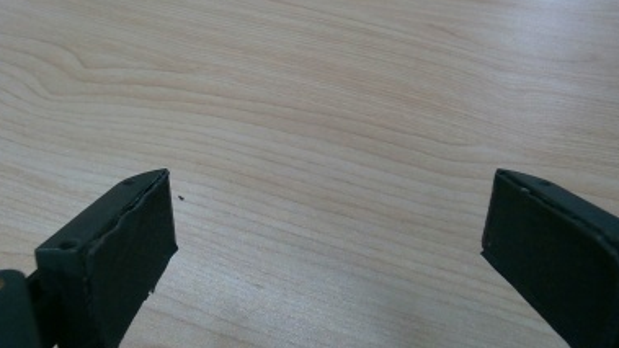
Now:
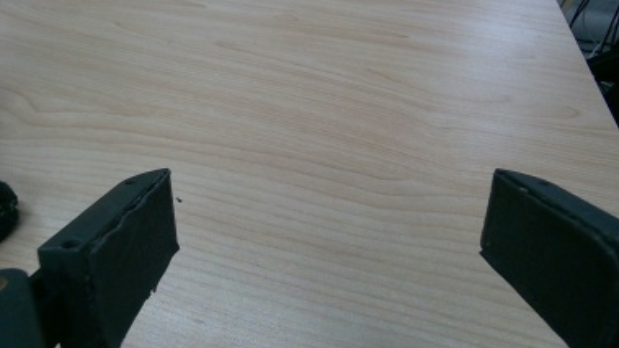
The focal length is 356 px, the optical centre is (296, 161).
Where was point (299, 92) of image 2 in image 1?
[355, 49]
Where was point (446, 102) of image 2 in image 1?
[521, 61]
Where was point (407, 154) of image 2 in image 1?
[477, 118]
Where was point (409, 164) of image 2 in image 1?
[479, 128]
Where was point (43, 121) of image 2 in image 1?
[91, 77]
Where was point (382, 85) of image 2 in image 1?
[447, 42]
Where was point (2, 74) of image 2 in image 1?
[50, 29]
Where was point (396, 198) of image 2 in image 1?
[465, 165]
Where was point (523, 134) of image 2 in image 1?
[614, 98]
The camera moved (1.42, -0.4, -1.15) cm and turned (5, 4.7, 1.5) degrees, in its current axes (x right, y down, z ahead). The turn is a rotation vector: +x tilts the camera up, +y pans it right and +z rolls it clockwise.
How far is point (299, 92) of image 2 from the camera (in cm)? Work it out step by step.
Match in image 1: (355, 49)
Lens distortion: small
Without the rotation = (355, 49) rotated by (-5, -4.7, -1.5) degrees = (322, 82)
Shift in x = 322 - 299 = 23 px
Pixels from centre = 322 - 296 = 26 px
Depth = (focal length * move right - pixels from centre * move ahead) / shift = (356 * 1.42 - 26 * (-1.15)) / 23 = (505.52 - (-29.9)) / 23 = 535.42 / 23 = 23.3 cm
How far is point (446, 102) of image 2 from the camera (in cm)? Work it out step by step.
Match in image 1: (521, 61)
Lens distortion: small
Without the rotation = (521, 61) rotated by (-5, -4.7, -1.5) degrees = (476, 92)
Shift in x = 476 - 446 = 30 px
Pixels from centre = 476 - 296 = 180 px
Depth = (focal length * move right - pixels from centre * move ahead) / shift = (356 * 1.42 - 180 * (-1.15)) / 30 = (505.52 - (-207)) / 30 = 712.52 / 30 = 23.8 cm
